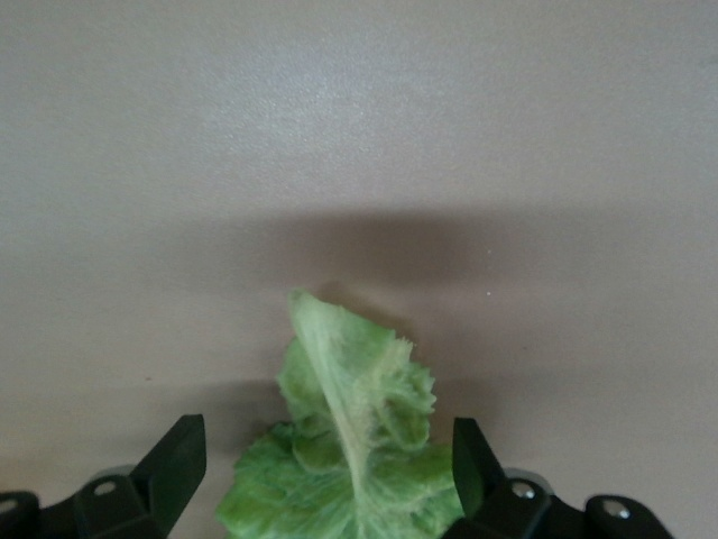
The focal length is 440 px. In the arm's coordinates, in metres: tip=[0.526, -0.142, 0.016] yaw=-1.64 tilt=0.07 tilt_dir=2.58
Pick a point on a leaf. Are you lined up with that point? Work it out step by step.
Leaf: pixel (352, 471)
Where the gripper would land: (333, 429)
Error right in the picture ≈ 0.006 m
Error up in the picture ≈ -0.018 m
Picture right, in the arm's axes = (cos(yaw), sin(yaw)) = (cos(-1.64), sin(-1.64)) = (-0.069, -0.998)
Picture up, in the arm's axes = (-sin(yaw), cos(yaw)) = (0.998, -0.069)
Move = error right · picture right + error up · picture up = 0.006 · (-0.069, -0.998) + (-0.018) · (0.998, -0.069) = (-0.018, -0.005) m
New position = tip + move = (0.526, -0.142) + (-0.018, -0.005) = (0.508, -0.147) m
Length of the move = √((-0.018)² + (-0.005)²) = 0.019 m
Lined up (within 0.02 m)? 0.019 < 0.02, so yes
